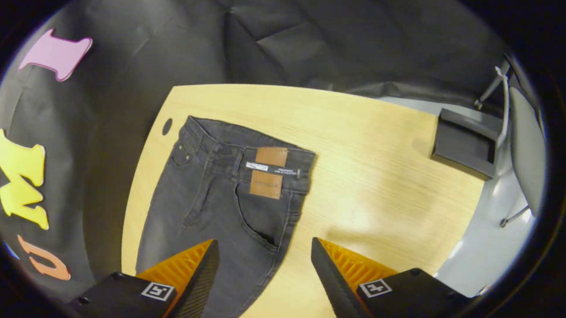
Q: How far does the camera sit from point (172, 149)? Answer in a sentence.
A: It's 38.2 cm away.
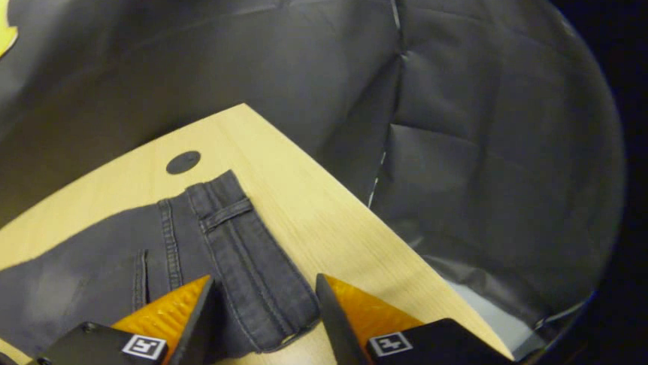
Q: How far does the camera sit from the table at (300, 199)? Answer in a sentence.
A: It's 18.8 cm away.
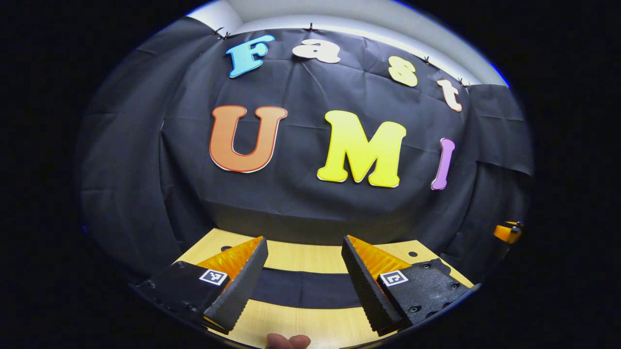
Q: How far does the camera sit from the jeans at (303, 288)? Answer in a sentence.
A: It's 33.7 cm away.
